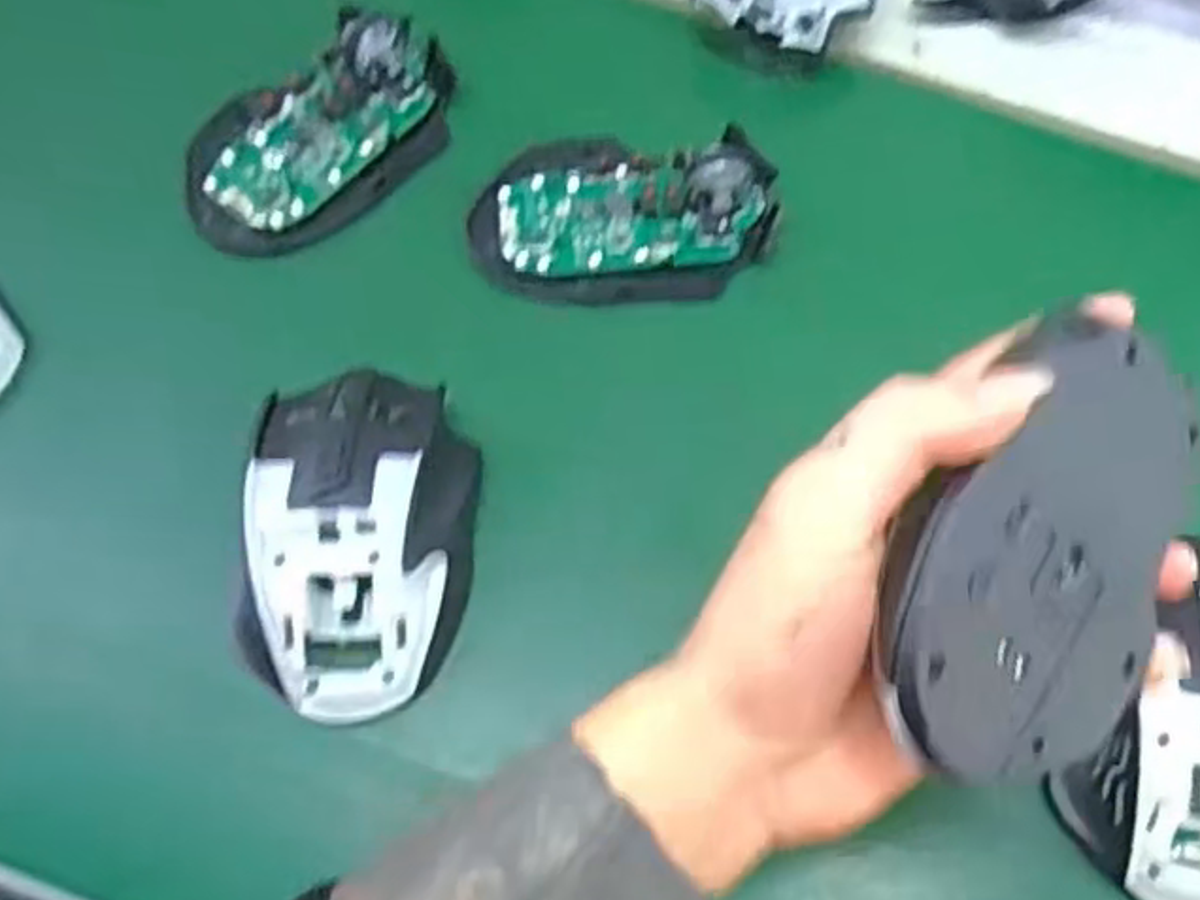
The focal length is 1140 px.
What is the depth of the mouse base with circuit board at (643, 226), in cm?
42.7
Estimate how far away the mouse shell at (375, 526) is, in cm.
36.7
